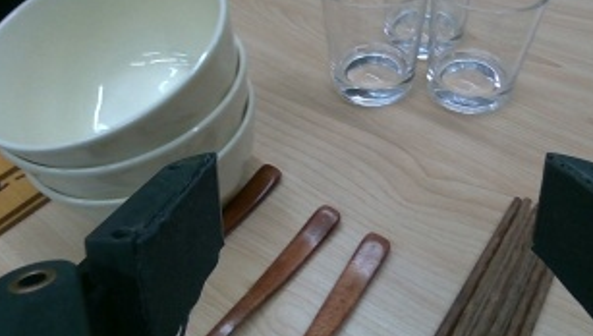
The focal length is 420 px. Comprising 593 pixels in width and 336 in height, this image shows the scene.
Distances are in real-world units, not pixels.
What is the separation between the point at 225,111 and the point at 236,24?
239 mm

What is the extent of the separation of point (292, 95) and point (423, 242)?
156 millimetres

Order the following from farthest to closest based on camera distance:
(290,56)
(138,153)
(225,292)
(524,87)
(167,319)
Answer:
(290,56), (524,87), (225,292), (138,153), (167,319)

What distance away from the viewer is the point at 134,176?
18.6cm

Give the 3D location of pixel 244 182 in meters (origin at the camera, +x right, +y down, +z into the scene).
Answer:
(-0.033, 0.009, 0.276)

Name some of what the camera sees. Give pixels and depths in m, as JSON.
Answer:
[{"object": "spoons", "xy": [269, 284], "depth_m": 0.223}]

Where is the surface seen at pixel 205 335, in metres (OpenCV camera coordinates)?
(-0.044, 0.083, 0.218)

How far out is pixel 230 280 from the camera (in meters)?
0.234

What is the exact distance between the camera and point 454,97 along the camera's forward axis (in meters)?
0.289

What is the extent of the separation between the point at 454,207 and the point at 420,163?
3.9 cm

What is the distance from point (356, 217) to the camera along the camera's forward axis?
0.250 meters

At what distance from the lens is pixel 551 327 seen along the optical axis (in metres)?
0.194

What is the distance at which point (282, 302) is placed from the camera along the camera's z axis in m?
0.223

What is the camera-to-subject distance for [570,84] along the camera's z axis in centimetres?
30.0

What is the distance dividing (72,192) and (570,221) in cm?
19.0

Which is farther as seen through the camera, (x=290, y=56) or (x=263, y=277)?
(x=290, y=56)

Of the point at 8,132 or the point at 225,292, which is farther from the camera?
the point at 225,292

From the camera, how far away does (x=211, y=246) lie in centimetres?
9.3
